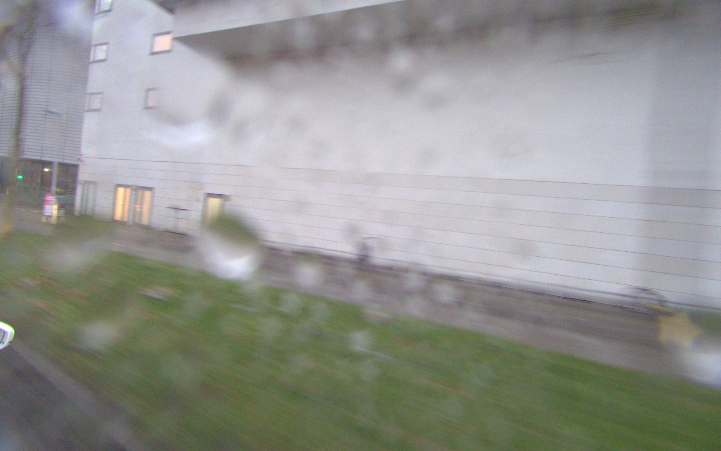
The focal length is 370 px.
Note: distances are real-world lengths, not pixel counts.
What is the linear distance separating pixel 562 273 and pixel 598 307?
144 centimetres

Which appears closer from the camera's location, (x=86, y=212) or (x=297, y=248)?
(x=297, y=248)

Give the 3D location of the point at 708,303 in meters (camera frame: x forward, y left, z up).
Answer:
(9.94, -9.30, -1.74)

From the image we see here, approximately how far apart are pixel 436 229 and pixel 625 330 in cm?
658

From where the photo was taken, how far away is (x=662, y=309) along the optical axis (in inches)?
349

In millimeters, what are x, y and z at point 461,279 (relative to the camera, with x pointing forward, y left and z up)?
(12349, -3324, -1420)

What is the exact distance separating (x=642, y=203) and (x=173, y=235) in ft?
64.7

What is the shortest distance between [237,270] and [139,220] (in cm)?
1439

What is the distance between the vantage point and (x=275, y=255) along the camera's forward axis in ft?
47.7

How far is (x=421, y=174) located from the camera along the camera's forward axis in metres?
13.6

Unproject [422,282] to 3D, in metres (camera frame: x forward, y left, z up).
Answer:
(11.20, -1.83, -1.37)

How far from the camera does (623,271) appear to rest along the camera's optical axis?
10.8m

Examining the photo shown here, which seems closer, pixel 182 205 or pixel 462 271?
pixel 462 271

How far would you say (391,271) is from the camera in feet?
44.4

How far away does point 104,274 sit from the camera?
629 centimetres

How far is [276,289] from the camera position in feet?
22.2

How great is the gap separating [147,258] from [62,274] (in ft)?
8.38

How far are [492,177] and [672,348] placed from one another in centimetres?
963

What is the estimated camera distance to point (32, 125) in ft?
100

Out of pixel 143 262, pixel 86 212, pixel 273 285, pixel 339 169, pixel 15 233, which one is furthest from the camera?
pixel 86 212

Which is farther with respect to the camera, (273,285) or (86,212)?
(86,212)

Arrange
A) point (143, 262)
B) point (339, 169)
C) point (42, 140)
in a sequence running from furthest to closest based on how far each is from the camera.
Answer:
point (42, 140) > point (339, 169) > point (143, 262)

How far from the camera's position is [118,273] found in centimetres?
653
